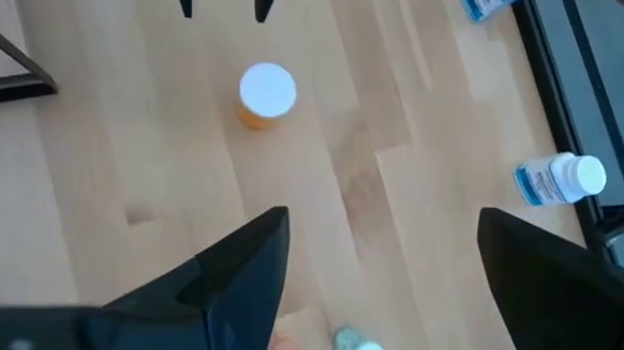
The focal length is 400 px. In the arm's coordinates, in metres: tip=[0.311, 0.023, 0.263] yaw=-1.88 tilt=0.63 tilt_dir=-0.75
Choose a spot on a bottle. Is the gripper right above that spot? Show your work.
Bottle: at (268, 95)
Going straight down, the gripper lands at: (267, 231)
Error right in the picture ≈ -0.012 m
Error up in the picture ≈ 0.105 m
Picture right, in the arm's axes = (cos(yaw), sin(yaw)) = (cos(-1.88), sin(-1.88)) = (-0.304, -0.953)
Picture up, in the arm's axes = (-sin(yaw), cos(yaw)) = (0.953, -0.304)
Move = error right × picture right + error up × picture up = -0.012 × (-0.304, -0.953) + 0.105 × (0.953, -0.304) = (0.104, -0.020) m
Target = tip + move = (0.311, 0.023) + (0.104, -0.020) = (0.415, 0.003) m
Length of the move = √(0.104² + (-0.020)²) = 0.106 m
Lined up (within 0.02 m)? 0.106 ≥ 0.02, so no
